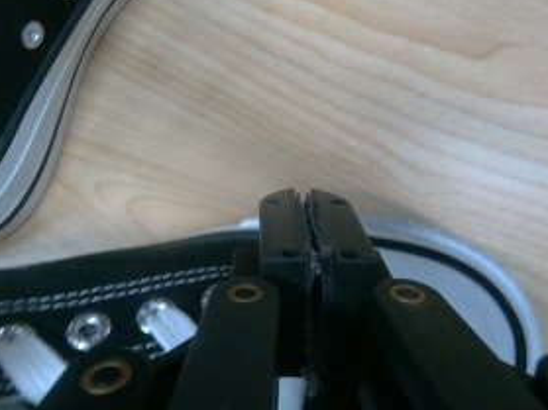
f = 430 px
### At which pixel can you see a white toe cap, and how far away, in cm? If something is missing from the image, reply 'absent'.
[452, 277], 15.8 cm

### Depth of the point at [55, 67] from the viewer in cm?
15.1 cm.

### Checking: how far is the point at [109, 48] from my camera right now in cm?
18.3 cm.

